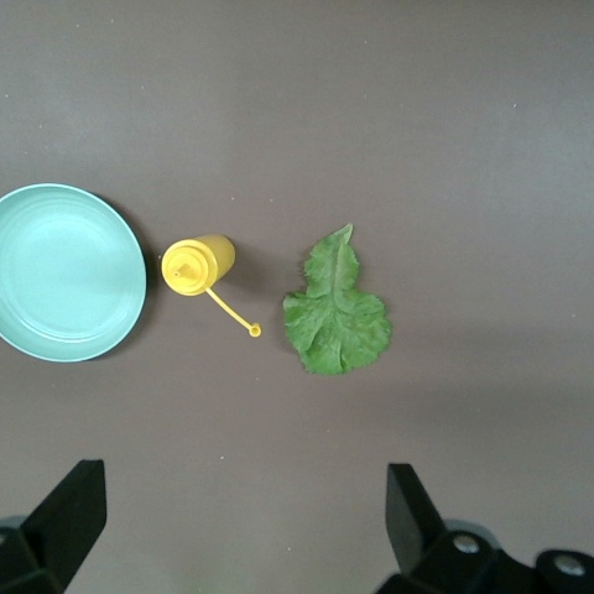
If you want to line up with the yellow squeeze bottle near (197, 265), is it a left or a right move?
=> Left
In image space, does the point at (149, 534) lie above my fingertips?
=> No
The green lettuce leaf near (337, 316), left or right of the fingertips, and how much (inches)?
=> 3.0 inches to the right
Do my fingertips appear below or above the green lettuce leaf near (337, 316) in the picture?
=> Below
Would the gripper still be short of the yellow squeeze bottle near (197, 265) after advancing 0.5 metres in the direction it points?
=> No
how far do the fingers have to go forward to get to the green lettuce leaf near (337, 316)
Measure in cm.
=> Roughly 37.9 centimetres
